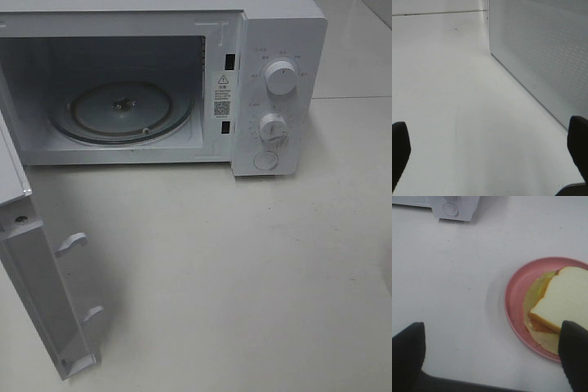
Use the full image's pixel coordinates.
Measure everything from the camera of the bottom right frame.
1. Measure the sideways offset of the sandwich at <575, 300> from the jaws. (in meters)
0.141 m to the right, approximately.
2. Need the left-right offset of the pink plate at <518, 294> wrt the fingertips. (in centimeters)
Best guess: 5.5 cm to the right.
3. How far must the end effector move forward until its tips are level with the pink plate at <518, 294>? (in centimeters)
27.0 cm along the approach axis.
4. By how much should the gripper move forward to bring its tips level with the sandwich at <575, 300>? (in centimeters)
21.3 cm in the pointing direction.
